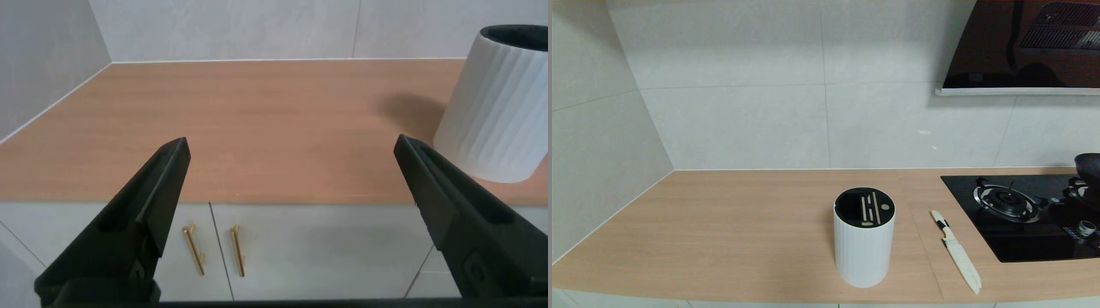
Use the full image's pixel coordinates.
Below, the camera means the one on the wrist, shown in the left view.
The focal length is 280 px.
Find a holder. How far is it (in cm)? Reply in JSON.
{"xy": [501, 102], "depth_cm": 37.1}
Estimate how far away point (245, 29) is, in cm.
84.1
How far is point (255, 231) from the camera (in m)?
0.489
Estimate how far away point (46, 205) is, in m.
0.454
